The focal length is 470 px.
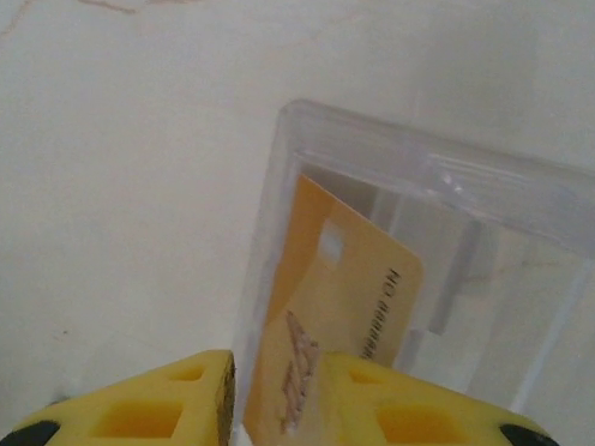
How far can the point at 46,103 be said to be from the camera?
15.5 cm

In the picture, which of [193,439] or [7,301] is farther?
[7,301]

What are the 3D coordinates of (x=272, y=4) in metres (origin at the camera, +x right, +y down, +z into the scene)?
(-0.007, -0.059, 0.123)

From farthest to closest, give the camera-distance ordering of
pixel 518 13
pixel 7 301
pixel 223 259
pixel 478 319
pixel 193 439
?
pixel 7 301
pixel 223 259
pixel 478 319
pixel 518 13
pixel 193 439

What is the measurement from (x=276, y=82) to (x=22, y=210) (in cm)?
11.4

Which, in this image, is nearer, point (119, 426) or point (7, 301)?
point (119, 426)

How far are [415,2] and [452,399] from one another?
89 mm

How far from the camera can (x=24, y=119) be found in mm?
160

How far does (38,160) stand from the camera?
0.16 metres

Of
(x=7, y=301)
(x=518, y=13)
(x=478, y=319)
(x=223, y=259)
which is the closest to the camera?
(x=518, y=13)

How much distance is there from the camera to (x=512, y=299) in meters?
0.13

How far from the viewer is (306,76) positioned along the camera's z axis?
0.414ft

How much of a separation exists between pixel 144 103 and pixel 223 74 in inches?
1.15

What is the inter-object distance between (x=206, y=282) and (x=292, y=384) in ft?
0.17

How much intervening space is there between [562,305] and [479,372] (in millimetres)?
29

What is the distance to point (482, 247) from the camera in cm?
12.5

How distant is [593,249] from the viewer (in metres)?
0.12

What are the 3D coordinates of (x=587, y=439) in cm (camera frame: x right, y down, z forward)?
(7.7, 5.8, 13.2)

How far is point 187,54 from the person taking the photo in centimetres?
13.5

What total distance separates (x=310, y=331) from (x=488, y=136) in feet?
0.21

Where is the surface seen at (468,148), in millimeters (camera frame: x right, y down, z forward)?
(43, -19, 119)

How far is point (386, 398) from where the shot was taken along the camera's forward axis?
2.87 inches

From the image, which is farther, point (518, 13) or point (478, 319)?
point (478, 319)
